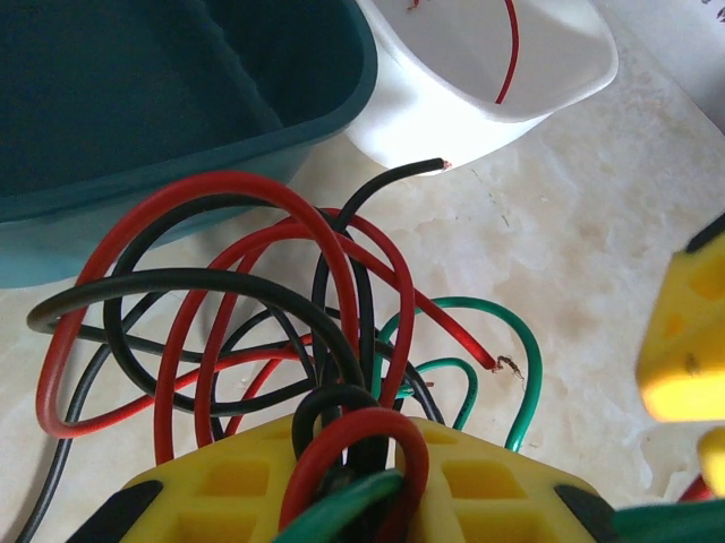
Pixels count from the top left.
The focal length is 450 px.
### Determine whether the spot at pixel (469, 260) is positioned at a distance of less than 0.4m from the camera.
yes

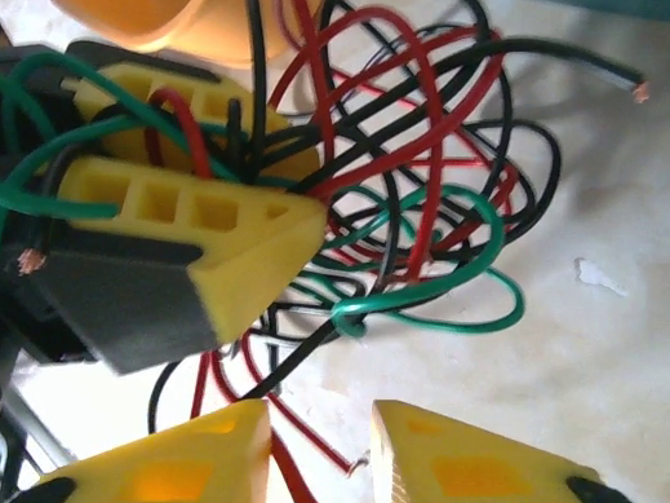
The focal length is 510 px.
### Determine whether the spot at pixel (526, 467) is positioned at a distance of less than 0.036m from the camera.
no

